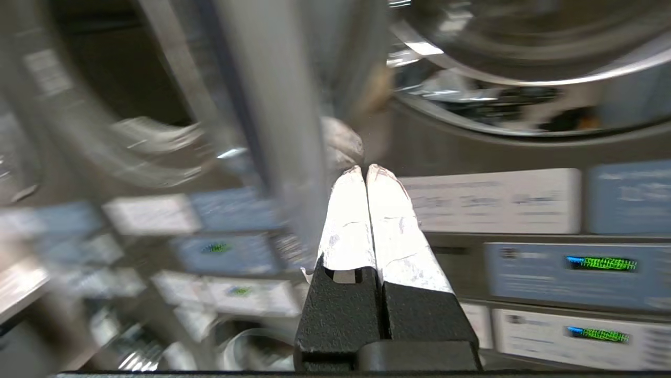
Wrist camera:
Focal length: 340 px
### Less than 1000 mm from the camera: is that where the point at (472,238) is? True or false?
true

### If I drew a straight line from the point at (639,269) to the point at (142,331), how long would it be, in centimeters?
Just about 141.4 cm.

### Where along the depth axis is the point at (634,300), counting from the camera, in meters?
0.452 m from the camera.

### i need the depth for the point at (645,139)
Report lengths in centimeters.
Depth: 35.8 cm.

